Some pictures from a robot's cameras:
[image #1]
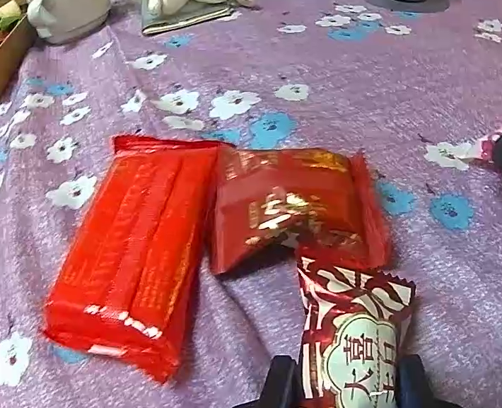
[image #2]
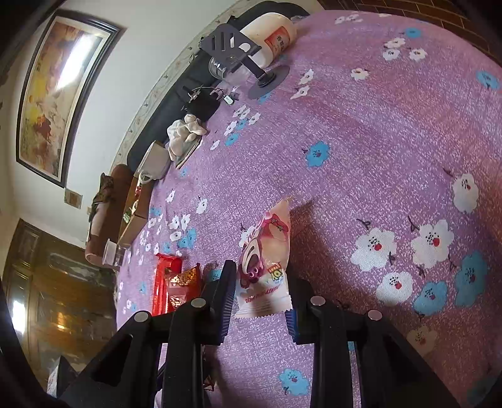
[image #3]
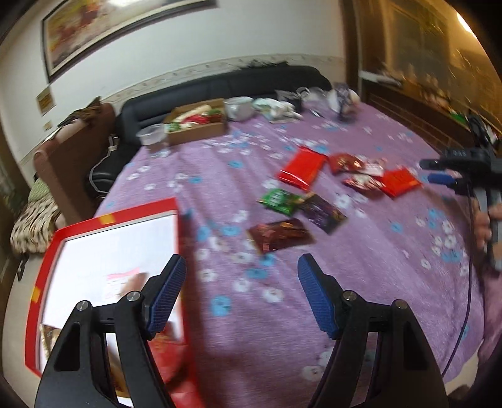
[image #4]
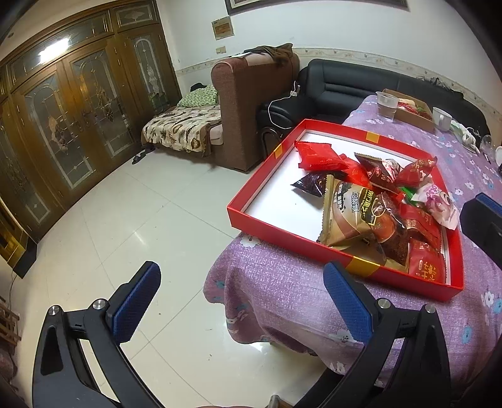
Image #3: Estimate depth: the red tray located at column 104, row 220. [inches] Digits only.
9.8
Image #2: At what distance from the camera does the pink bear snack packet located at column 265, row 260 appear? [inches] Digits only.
4.2
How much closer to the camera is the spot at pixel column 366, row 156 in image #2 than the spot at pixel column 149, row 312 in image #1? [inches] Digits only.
1.2
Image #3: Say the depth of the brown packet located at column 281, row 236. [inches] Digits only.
8.4
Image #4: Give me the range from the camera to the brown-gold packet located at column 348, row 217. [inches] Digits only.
5.6
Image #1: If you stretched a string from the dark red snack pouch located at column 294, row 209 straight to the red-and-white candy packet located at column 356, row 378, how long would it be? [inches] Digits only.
2.5
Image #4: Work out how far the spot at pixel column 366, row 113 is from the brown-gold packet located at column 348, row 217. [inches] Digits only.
17.5
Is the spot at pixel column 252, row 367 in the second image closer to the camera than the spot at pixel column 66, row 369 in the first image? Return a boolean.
true
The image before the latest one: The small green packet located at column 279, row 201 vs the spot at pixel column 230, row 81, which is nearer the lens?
small green packet located at column 279, row 201
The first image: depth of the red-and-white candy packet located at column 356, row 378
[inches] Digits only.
4.0
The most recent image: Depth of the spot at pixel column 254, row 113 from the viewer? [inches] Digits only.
50.4
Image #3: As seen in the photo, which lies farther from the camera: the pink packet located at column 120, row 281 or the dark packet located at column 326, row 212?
dark packet
